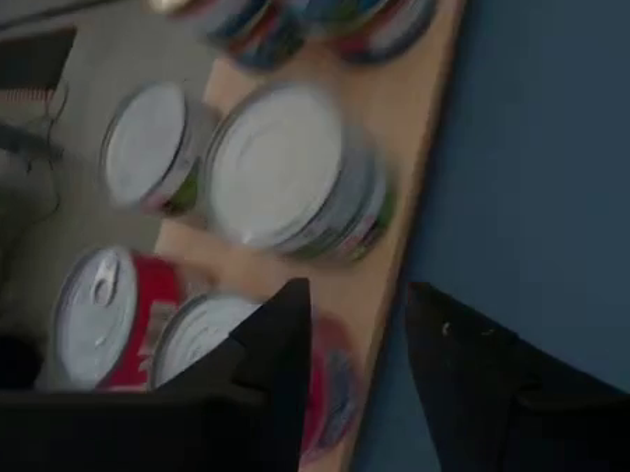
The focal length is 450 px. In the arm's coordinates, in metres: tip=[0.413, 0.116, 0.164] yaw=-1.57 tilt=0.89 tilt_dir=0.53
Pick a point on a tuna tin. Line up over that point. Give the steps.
Tuna tin: at (155, 144)
Where the gripper would land: (506, 358)
Error right in the picture ≈ -0.155 m
Error up in the picture ≈ 0.122 m
Picture right, in the arm's axes = (cos(yaw), sin(yaw)) = (cos(-1.57), sin(-1.57)) = (0.001, -1.000)
Picture up, in the arm's axes = (-sin(yaw), cos(yaw)) = (1.000, 0.001)
Move = error right * picture right + error up * picture up = -0.155 * (0.001, -1.000) + 0.122 * (1.000, 0.001) = (0.122, 0.155) m
Target = tip + move = (0.413, 0.116) + (0.122, 0.155) = (0.535, 0.271) m
Distance to move = sqrt(0.122^2 + 0.155^2) = 0.197 m
Lined up to begin with (within 0.02 m)? 0.197 >= 0.02, so no
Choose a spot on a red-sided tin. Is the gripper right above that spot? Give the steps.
Red-sided tin: at (120, 298)
Where the gripper would land: (506, 358)
Error right in the picture ≈ -0.175 m
Error up in the picture ≈ 0.034 m
Picture right, in the arm's axes = (cos(yaw), sin(yaw)) = (cos(-1.57), sin(-1.57)) = (0.001, -1.000)
Picture up, in the arm's axes = (-sin(yaw), cos(yaw)) = (1.000, 0.001)
Move = error right * picture right + error up * picture up = -0.175 * (0.001, -1.000) + 0.034 * (1.000, 0.001) = (0.034, 0.175) m
Target = tip + move = (0.413, 0.116) + (0.034, 0.175) = (0.447, 0.291) m
Distance to move = sqrt(0.034^2 + 0.175^2) = 0.178 m
Lined up (within 0.02 m)? 0.178 >= 0.02, so no
